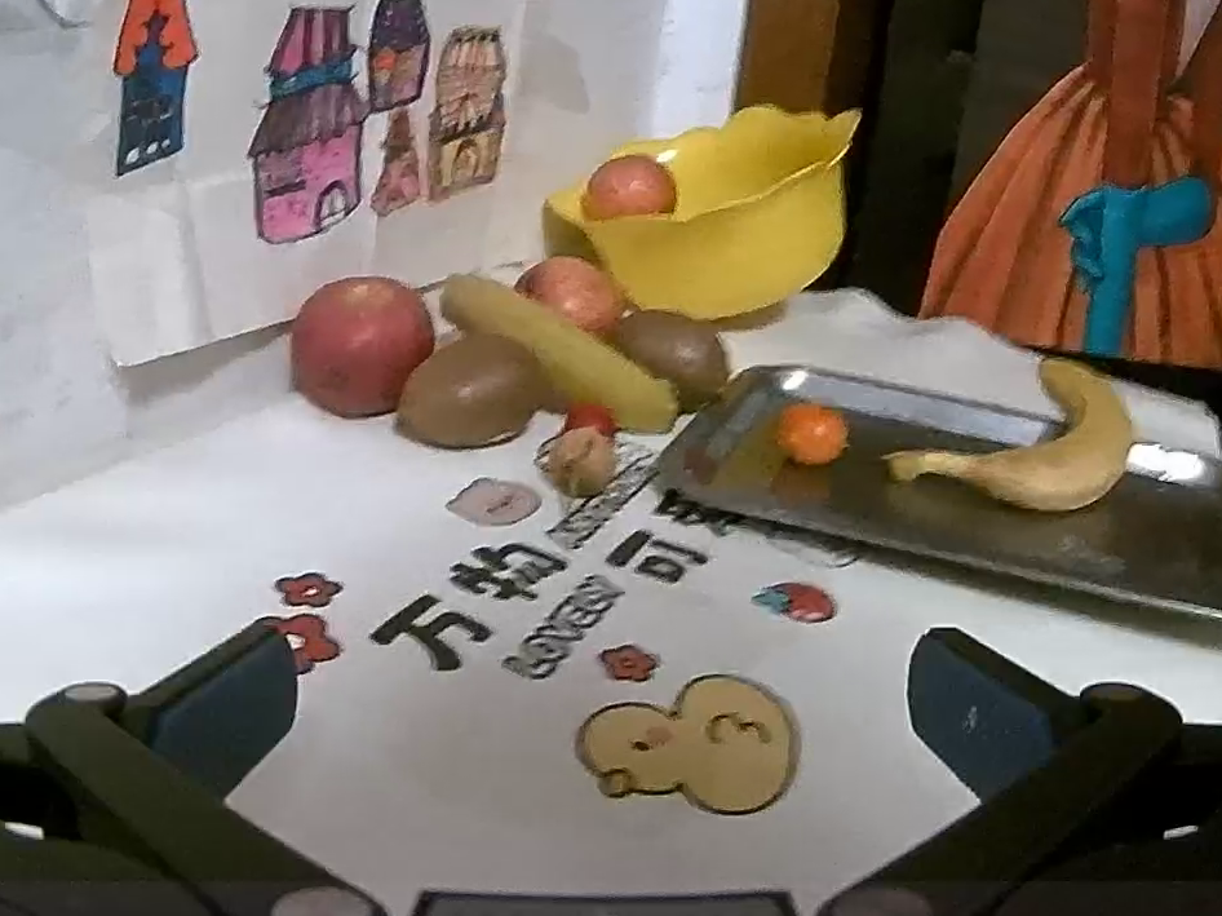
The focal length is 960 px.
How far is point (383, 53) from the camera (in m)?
0.446
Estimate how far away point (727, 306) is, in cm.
62.8
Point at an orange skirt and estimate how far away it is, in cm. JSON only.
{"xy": [999, 261], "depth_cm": 103.5}
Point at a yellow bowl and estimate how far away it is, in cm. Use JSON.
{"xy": [756, 226], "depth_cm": 57.6}
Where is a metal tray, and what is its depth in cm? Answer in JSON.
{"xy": [1186, 535], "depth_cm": 40.9}
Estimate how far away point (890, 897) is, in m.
0.060
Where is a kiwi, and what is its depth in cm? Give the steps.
Pixel: (476, 389)
Opposite edges: (412, 373), (533, 414)
Span in the image = √((533 - 412)² + (414 - 373)²) = 128 px
True span ≈ 5.7 cm
Distance = focal length · true span / span in the image = 960 · 5.7 / 128 = 42.8 cm
